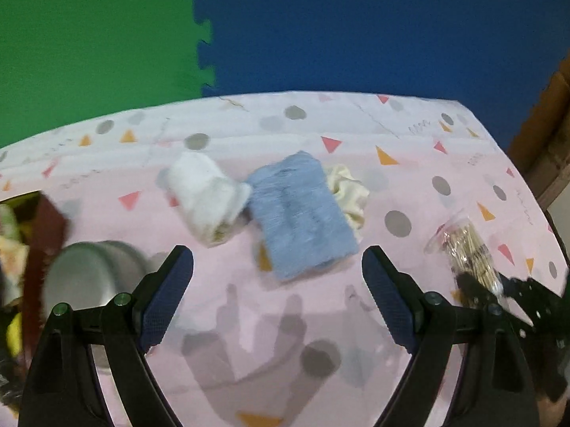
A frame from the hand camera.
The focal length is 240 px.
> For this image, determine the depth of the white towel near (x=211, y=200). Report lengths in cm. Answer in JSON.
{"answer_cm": 18.8}
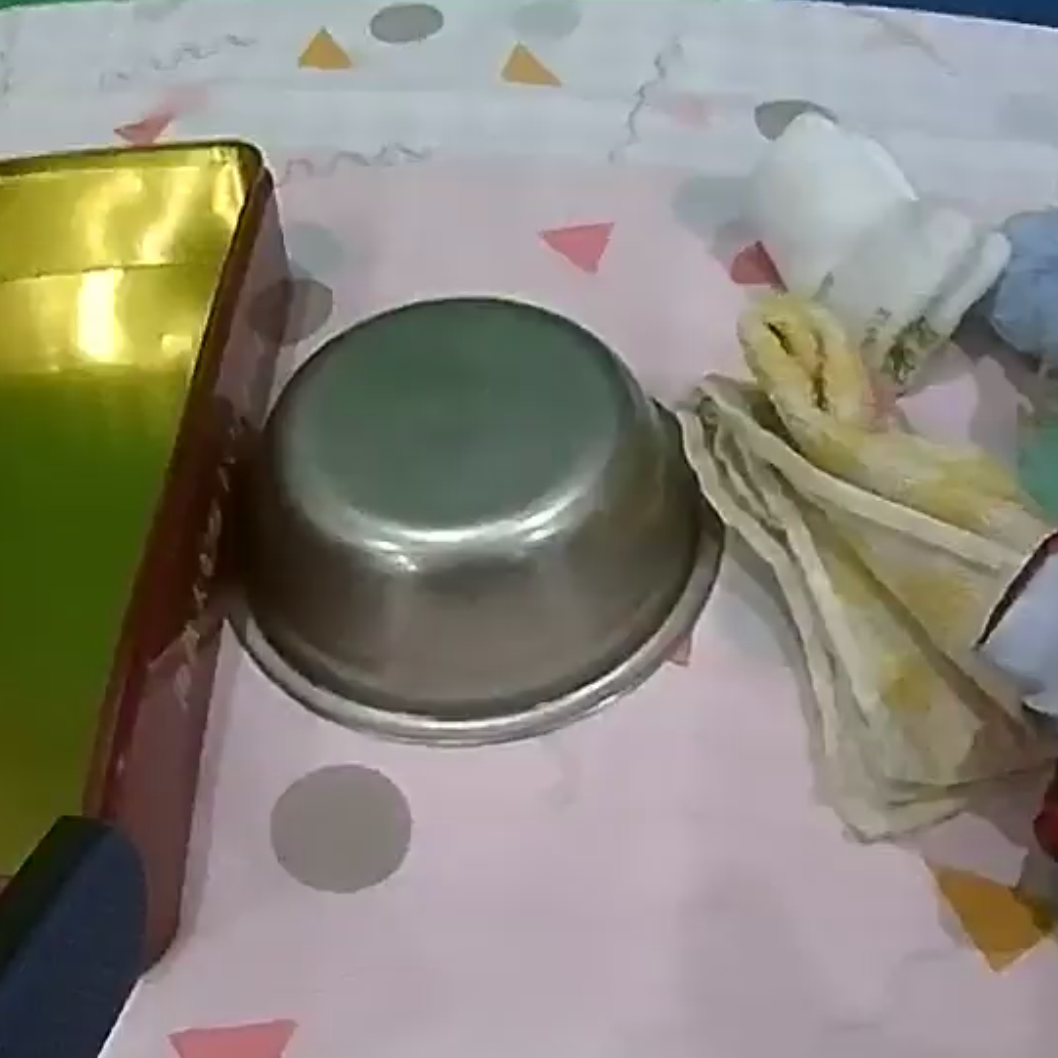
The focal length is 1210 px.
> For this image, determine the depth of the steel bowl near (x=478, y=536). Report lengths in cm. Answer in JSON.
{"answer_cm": 26.1}
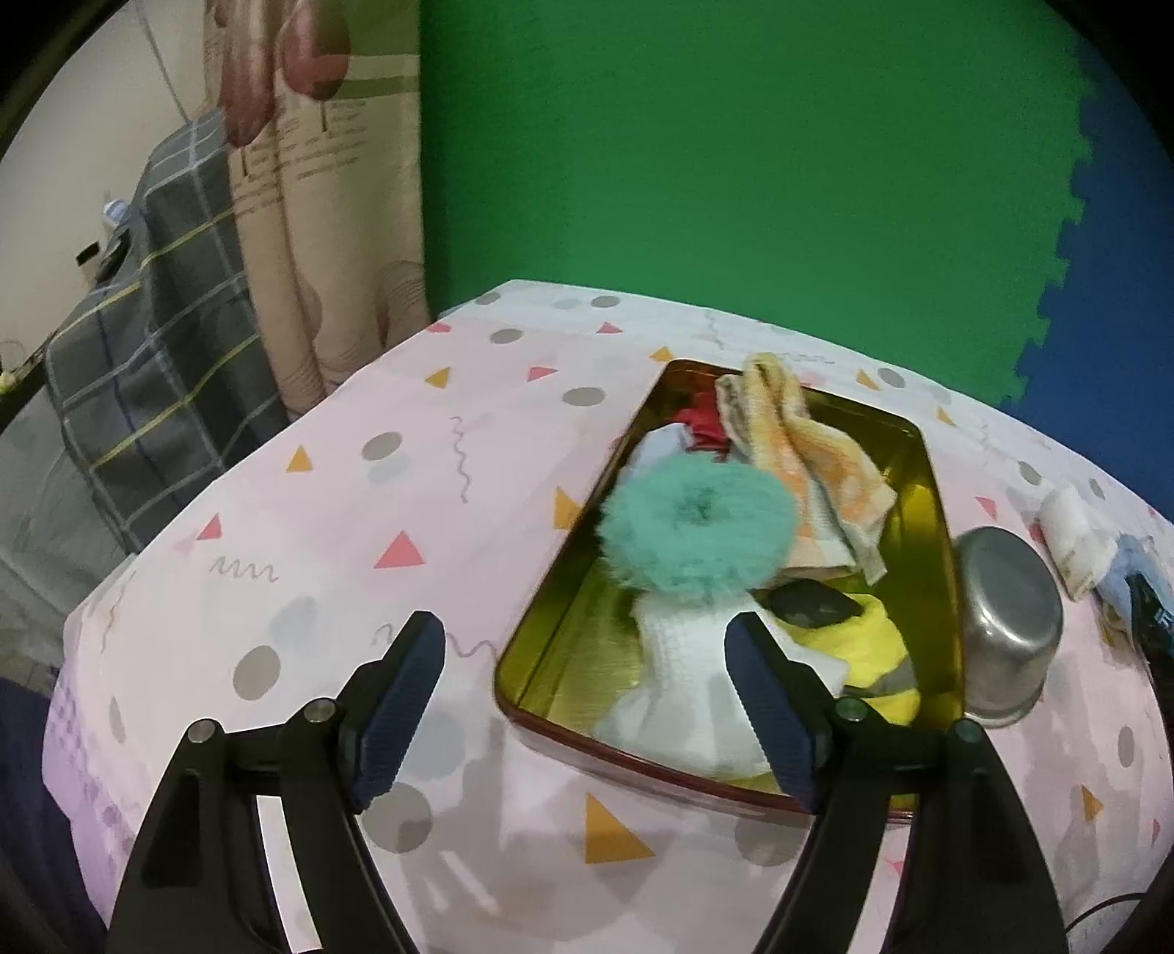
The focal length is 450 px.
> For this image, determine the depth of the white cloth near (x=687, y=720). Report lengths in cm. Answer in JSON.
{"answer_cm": 14.1}
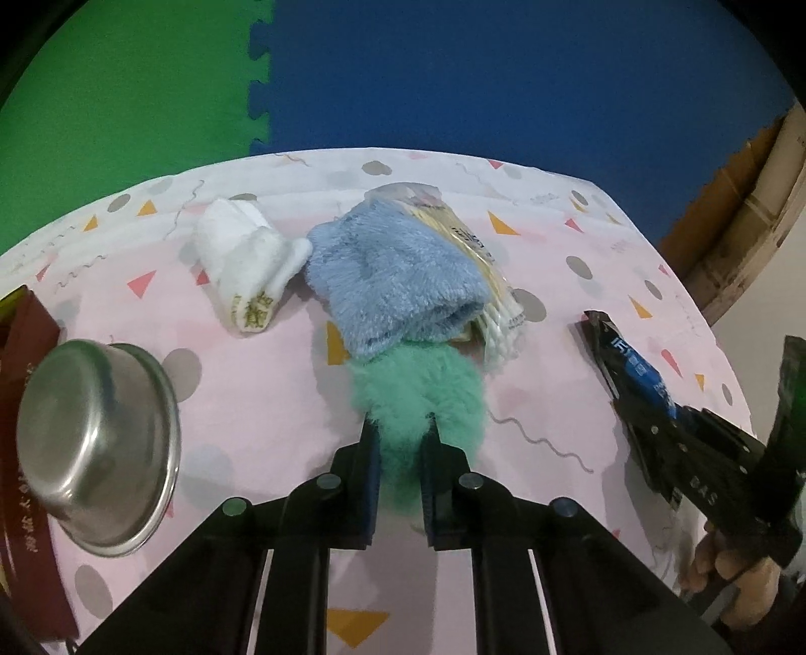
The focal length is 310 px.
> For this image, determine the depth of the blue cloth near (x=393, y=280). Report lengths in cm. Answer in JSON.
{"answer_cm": 12.6}
